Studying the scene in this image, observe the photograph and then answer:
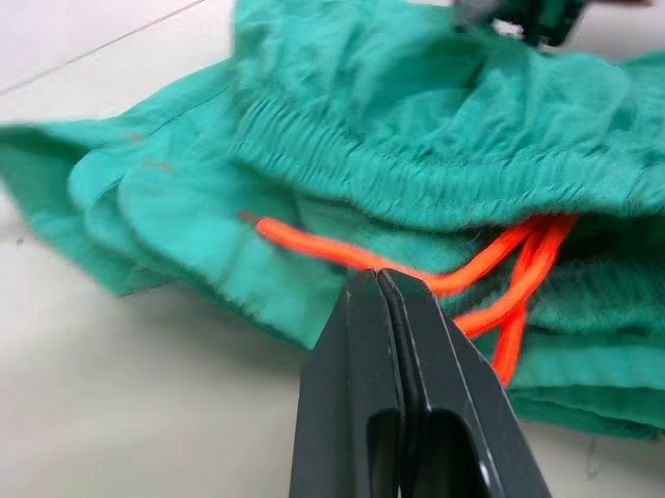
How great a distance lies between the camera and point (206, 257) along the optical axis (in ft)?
0.343

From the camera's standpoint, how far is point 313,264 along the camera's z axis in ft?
0.363

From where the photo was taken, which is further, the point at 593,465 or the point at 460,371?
the point at 593,465

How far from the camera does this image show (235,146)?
0.123 m

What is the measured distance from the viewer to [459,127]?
12.4 cm

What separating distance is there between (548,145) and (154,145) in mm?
123

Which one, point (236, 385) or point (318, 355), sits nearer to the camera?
point (318, 355)

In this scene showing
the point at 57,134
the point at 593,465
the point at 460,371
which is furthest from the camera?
the point at 57,134

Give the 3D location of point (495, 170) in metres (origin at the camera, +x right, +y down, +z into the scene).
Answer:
(0.045, -0.021, 0.111)

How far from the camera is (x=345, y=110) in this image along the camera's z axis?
0.412 feet

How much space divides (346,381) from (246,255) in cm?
5.6

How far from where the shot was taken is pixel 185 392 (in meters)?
0.111

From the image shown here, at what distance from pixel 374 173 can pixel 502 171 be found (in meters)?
0.034

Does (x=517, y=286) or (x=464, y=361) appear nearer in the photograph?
(x=464, y=361)

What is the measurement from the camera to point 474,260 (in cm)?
10.4

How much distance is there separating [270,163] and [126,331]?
0.067 m

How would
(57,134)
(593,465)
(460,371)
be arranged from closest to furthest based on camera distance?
(460,371) < (593,465) < (57,134)

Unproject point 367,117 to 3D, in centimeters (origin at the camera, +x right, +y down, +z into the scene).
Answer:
(1.1, -4.0, 12.8)

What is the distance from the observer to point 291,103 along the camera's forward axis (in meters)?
0.126

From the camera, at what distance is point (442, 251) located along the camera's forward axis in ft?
0.361

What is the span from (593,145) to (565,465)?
3.25 inches

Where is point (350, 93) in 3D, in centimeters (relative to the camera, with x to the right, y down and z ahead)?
(0.6, -4.8, 13.0)
